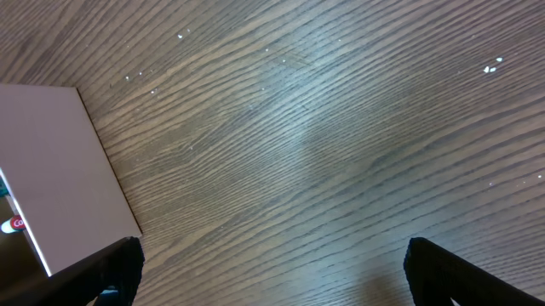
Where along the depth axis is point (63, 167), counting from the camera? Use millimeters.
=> 262
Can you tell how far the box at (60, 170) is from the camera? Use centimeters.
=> 25.8
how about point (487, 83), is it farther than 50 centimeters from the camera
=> No.
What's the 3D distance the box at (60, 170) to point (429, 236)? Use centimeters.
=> 34.5
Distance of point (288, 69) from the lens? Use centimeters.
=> 24.9
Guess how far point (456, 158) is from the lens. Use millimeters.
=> 227
